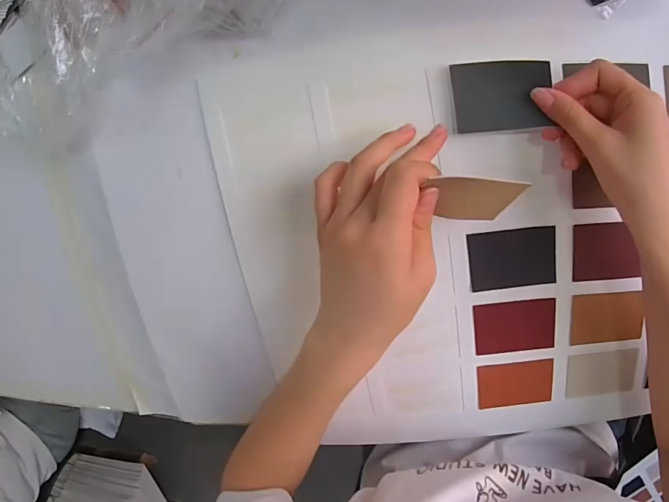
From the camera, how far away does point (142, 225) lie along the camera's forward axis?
0.38 meters

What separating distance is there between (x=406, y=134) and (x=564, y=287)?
17.4 cm

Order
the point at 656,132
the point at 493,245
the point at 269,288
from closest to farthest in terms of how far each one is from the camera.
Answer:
the point at 656,132, the point at 493,245, the point at 269,288

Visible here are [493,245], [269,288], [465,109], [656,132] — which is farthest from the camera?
[269,288]

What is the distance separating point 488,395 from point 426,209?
208mm

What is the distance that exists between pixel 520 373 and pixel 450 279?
111 millimetres

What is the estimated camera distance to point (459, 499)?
269mm

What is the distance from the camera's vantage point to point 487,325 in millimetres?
349

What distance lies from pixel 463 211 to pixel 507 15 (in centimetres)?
14.4

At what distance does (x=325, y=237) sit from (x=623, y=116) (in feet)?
0.65

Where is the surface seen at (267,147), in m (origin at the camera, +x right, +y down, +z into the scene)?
(-0.050, -0.077, 0.330)

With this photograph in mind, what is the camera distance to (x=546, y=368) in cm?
35.1

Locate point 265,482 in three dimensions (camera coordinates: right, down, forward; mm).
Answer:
(-62, 193, 346)

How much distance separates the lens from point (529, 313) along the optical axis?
338 mm

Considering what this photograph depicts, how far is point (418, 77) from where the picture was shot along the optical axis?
29.3cm

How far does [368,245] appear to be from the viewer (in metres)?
0.25

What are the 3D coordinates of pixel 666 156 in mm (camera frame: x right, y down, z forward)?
(192, -62, 211)

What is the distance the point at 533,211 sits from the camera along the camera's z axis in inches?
12.06

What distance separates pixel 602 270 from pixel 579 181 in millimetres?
76

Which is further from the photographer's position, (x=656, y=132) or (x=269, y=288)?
(x=269, y=288)

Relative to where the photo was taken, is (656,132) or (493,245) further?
(493,245)

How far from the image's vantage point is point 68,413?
2.705 feet

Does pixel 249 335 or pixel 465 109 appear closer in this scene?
pixel 465 109
